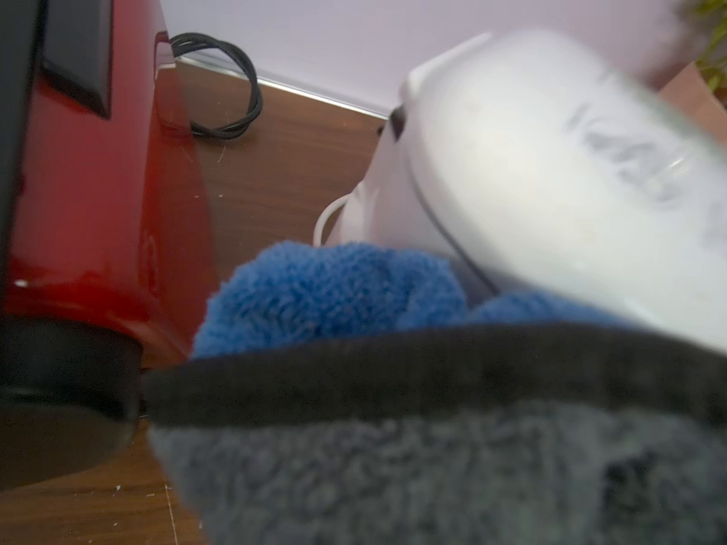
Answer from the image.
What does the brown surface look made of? Wood or wood-look laminate
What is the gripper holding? It seems to be holding a fluffy blue and grey cloth with a dark edge, though the gripper itself isn't clearly visible.
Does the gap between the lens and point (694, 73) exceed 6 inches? yes
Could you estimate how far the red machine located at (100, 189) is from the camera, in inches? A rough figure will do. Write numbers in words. four inches
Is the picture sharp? No, much of it is soft and blurry, especially the white appliance on the right.
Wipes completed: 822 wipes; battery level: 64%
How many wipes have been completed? 822 wipes have been completed.
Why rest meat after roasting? Resting helps the meat keep more of its juices when it is cut.
